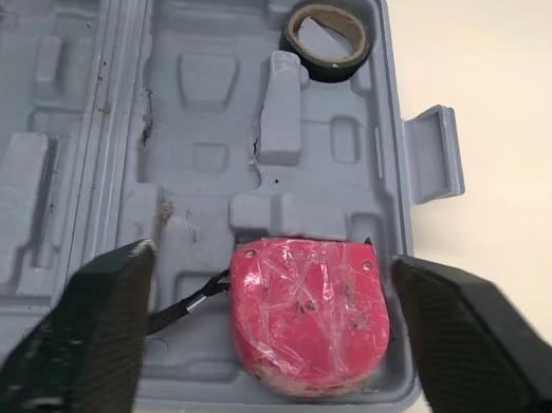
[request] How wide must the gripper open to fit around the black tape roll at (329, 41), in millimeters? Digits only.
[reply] 44
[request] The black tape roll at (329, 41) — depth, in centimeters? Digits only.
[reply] 20.4
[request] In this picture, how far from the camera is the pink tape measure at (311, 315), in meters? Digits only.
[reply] 0.144
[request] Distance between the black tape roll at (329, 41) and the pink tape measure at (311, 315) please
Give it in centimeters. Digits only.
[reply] 13.9
